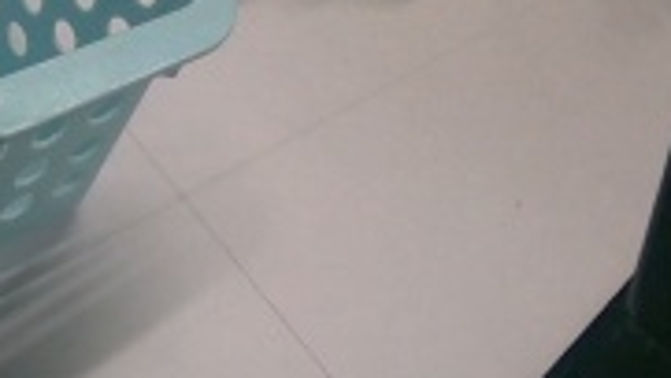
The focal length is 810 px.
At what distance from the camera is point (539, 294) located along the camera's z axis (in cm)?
28.6

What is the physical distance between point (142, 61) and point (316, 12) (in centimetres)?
18.3

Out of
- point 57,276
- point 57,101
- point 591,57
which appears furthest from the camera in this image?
point 591,57

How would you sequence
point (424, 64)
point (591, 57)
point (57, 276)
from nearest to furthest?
point (57, 276) < point (424, 64) < point (591, 57)

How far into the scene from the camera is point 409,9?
34.7 centimetres

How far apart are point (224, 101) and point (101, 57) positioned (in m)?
0.13

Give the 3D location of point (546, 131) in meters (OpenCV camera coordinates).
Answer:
(0.082, -0.022, 0.344)

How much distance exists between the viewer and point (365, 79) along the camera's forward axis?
1.002 ft

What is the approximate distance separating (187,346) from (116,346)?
19mm

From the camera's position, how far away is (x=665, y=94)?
41.0 centimetres

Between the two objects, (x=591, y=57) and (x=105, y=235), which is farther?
(x=591, y=57)

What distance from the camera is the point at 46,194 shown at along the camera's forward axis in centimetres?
18.3

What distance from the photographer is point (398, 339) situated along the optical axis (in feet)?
0.80

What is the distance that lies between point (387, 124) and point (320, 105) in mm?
27

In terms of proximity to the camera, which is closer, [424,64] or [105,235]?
[105,235]

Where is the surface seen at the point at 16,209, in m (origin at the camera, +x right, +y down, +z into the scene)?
(-0.074, 0.005, 0.179)

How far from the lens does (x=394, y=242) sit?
0.870 ft

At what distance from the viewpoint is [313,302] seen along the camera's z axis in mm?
235

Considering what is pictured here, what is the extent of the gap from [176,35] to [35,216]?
73 millimetres

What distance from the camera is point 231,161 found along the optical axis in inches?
9.83

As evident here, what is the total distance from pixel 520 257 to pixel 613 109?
0.391 ft

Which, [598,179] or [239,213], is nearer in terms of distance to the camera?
[239,213]

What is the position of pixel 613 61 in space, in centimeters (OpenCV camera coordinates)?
(12.5, -5.8, 40.5)
